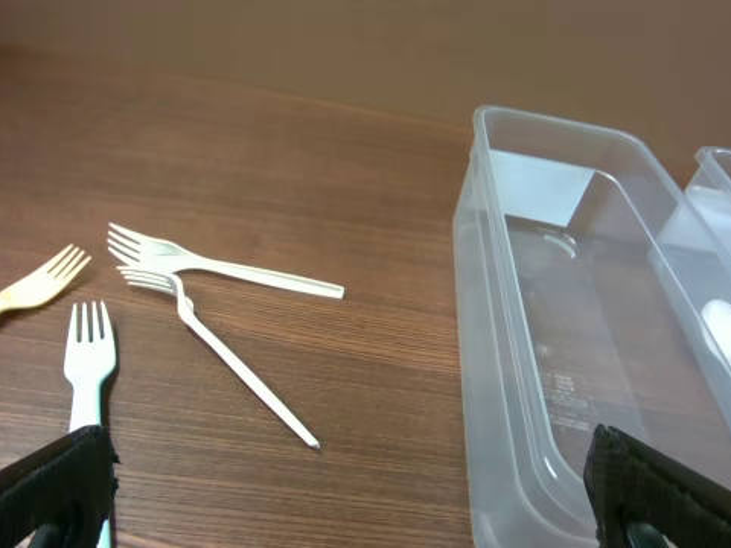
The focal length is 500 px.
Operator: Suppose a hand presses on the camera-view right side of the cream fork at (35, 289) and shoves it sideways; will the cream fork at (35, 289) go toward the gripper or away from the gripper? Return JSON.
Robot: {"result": "away from the gripper"}
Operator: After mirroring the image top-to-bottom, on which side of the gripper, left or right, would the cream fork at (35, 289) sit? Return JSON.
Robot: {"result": "left"}
